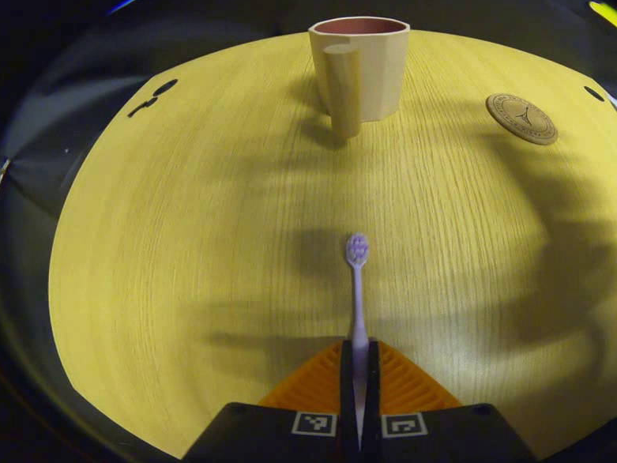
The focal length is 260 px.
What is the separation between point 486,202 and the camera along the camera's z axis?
5.89 inches

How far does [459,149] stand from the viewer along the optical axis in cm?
17.0

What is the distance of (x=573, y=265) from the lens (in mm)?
113

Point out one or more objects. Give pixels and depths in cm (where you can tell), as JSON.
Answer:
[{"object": "pale purple toothbrush", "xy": [356, 287], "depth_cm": 14.7}, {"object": "round brown coaster", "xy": [521, 118], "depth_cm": 16.8}, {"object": "beige cup", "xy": [360, 66]}, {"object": "wooden desktop", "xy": [213, 248], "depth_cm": 17.9}]

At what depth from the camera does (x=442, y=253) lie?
144 millimetres

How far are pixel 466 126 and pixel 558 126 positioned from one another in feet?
0.48

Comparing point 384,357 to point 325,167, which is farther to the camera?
point 325,167

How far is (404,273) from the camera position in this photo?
5.72 inches

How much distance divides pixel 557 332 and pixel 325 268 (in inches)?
7.04

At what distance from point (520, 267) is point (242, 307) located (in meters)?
0.19

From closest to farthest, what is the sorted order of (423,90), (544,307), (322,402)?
1. (322,402)
2. (544,307)
3. (423,90)

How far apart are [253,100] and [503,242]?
0.927 feet

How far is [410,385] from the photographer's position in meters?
0.08

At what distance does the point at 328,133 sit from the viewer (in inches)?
7.89

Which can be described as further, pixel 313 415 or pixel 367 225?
pixel 367 225

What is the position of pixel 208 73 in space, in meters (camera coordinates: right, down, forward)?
(-0.177, -0.277, 0.305)

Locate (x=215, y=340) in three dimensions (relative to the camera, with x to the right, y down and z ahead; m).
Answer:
(-0.069, 0.083, 0.154)

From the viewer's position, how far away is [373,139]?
189 millimetres
